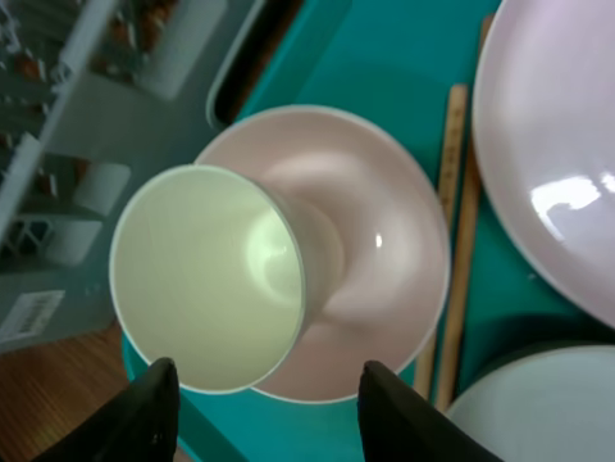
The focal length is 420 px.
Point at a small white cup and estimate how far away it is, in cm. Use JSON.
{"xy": [204, 275], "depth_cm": 17.9}
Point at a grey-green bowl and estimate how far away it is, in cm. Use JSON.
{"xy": [565, 417], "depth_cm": 16.6}
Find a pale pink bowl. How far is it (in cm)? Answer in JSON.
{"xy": [373, 258], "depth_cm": 20.0}
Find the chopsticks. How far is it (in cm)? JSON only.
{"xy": [464, 244], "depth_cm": 18.2}
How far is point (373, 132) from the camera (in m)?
0.155
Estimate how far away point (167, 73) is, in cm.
17.8
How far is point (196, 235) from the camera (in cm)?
17.5
